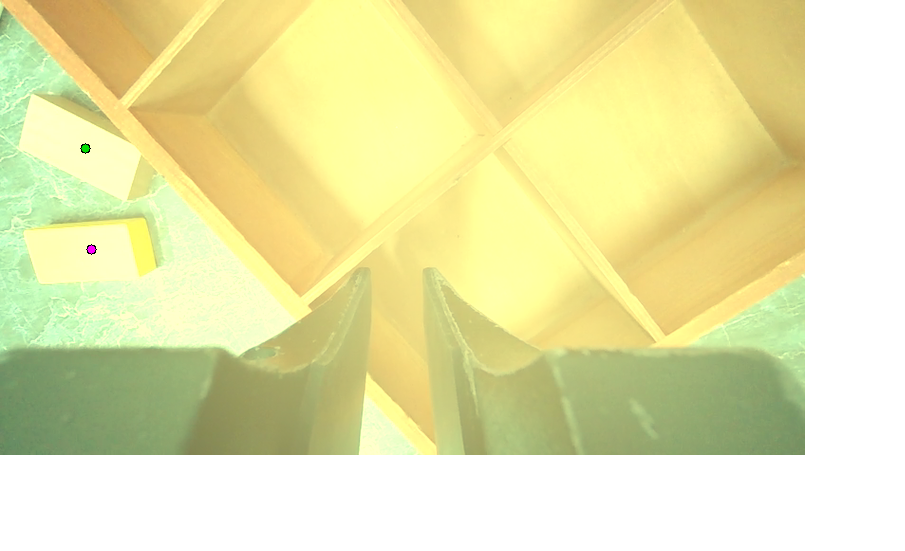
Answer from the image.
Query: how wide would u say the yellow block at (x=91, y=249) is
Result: 2.7 cm
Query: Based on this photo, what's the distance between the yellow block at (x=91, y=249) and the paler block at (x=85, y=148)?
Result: 4.4 cm
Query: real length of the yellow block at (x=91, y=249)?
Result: 5.2 cm
